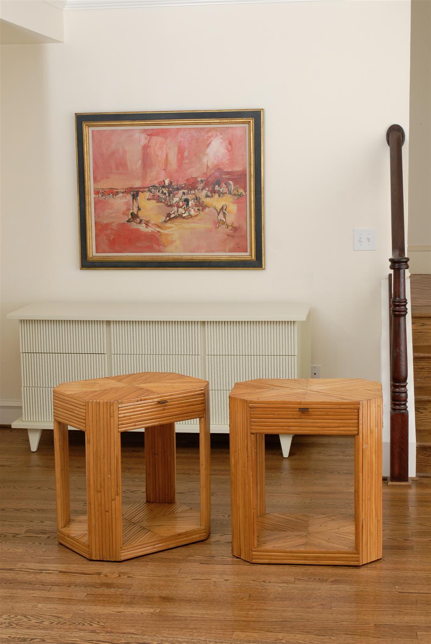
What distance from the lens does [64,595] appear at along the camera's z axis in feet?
7.41

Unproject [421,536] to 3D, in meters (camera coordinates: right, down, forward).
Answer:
(0.78, 0.82, 2.64)

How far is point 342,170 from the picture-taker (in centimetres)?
398

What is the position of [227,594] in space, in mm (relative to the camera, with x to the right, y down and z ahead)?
(41, 885, 2250)

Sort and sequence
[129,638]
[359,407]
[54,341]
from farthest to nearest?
[54,341], [359,407], [129,638]

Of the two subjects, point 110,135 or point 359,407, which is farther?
point 110,135

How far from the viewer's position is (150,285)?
420 cm

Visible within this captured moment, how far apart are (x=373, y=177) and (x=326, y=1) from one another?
39.6 inches

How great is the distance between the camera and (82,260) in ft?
13.8

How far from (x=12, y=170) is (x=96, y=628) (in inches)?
118

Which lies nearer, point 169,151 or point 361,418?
point 361,418

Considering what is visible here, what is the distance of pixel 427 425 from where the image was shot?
3426mm

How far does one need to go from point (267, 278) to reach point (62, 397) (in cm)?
184

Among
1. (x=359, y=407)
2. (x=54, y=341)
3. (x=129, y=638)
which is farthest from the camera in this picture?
(x=54, y=341)

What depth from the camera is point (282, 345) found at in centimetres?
363

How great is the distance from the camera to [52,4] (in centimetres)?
392

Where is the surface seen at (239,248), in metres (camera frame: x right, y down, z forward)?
(0.14, -0.43, 4.10)

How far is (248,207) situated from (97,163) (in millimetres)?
942

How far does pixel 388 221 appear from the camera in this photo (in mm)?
3979

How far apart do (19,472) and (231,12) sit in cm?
278

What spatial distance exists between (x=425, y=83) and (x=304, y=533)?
16.0ft

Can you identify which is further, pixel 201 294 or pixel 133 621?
pixel 201 294

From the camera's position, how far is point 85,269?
4234mm
